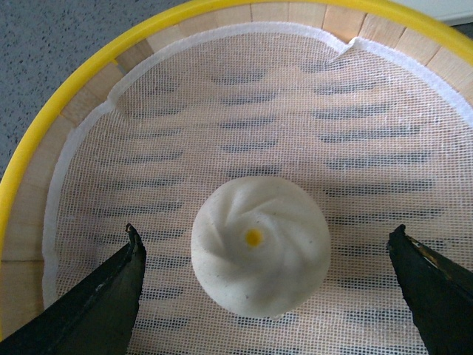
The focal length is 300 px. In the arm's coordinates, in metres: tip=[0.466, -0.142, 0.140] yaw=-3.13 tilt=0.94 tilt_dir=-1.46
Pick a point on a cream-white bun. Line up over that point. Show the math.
Cream-white bun: pixel (259, 244)
Going straight down, the gripper lands at: (261, 243)
Offset right in the picture ≈ -0.001 m
Offset up in the picture ≈ 0.000 m
Picture right, in the arm's axes = (cos(yaw), sin(yaw)) = (cos(-3.13), sin(-3.13)) = (-1.000, -0.012)
Picture up, in the arm's axes = (-sin(yaw), cos(yaw)) = (0.012, -1.000)
Move = offset right × picture right + offset up × picture up = -0.001 × (-1.000, -0.012) + 0.000 × (0.012, -1.000) = (0.001, 0.000) m
Target = tip + move = (0.466, -0.142) + (0.001, 0.000) = (0.467, -0.142) m
Distance to move = √(0.001² + 0.000²) = 0.001 m
Already lined up (within 0.02 m)? 0.001 < 0.02, so yes
